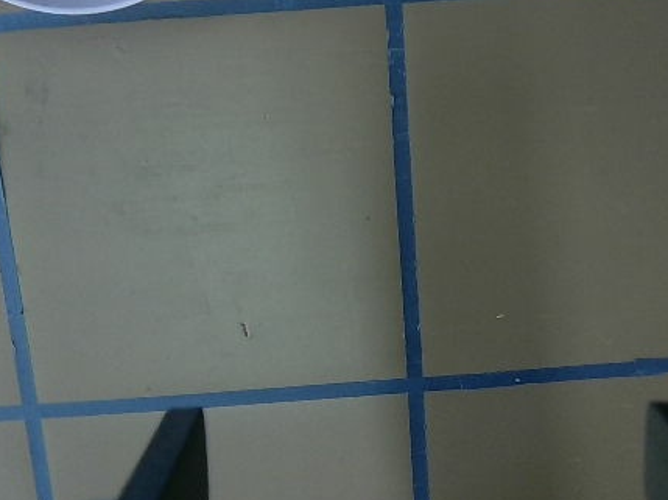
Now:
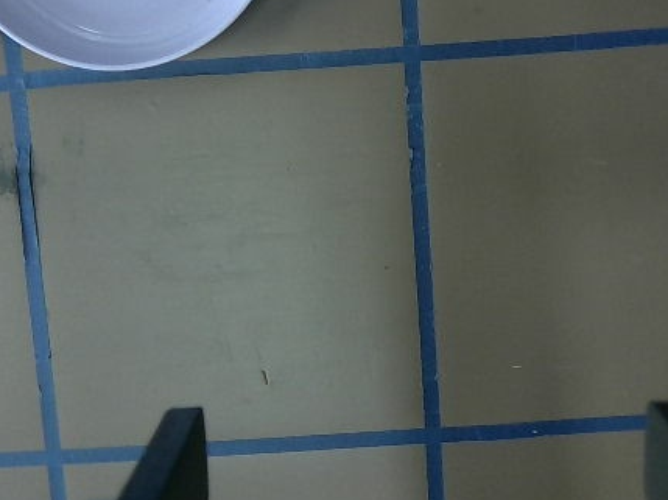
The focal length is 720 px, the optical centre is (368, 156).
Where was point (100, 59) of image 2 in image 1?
[60, 2]
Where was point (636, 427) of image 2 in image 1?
[619, 374]
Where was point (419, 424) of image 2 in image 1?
[401, 374]
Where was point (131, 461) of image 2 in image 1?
[110, 414]
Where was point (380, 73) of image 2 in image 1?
[360, 16]
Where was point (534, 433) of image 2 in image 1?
[517, 382]
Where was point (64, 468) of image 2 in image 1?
[42, 421]
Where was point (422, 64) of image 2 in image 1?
[404, 6]
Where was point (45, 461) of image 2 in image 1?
[23, 416]
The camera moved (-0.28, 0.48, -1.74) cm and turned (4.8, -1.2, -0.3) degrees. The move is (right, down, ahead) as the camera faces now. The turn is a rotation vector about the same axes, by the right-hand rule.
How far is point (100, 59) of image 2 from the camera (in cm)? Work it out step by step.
Match in image 1: (60, 2)
Lens distortion: small
Corrected for the turn = (60, 2) rotated by (-4.8, 1.2, 0.3) degrees = (83, 64)
Shift in x = 83 − 100 = -17 px
Pixels from centre = 83 − 368 = -285 px
Depth = (focal length × move right − pixels from centre × move ahead) / shift = (720 × (-0.28) − (-285) × (-1.74)) / (-17) = (-201.6 − 495.9) / (-17) = -697.5 / (-17) = 41.0 cm
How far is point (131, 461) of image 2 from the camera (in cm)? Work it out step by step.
Match in image 1: (110, 414)
Lens distortion: small
Corrected for the turn = (110, 414) rotated by (-4.8, 1.2, 0.3) degrees = (117, 481)
Shift in y = 481 − 461 = 20 px
Pixels from centre = 481 − 156 = 325 px
Depth = (focal length × move down − pixels from centre × move ahead) / shift = (720 × 0.48 − 325 × (-1.74)) / 20 = (345.6 − (-565.5)) / 20 = 911.1 / 20 = 45.6 cm
